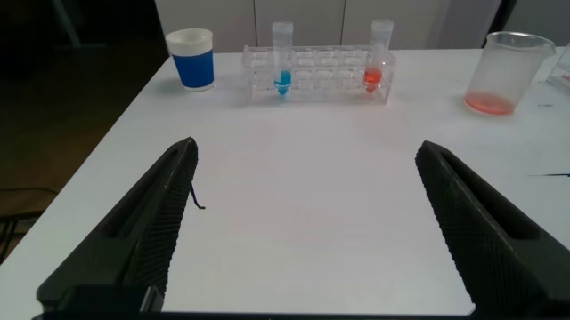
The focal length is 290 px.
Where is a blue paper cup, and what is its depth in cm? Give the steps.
Pixel: (189, 41)
Edge pixels: (189, 28), (190, 90)
Size in pixels = sqrt((190 - 189)**2 + (90 - 28)**2) = 62 px
Actual size ~ 10.7 cm
Depth = focal length * actual size / size in pixels = 290 * 10.7 / 62 = 50.0 cm
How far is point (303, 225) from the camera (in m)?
0.298
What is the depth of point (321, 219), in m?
0.303
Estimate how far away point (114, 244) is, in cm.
7.1
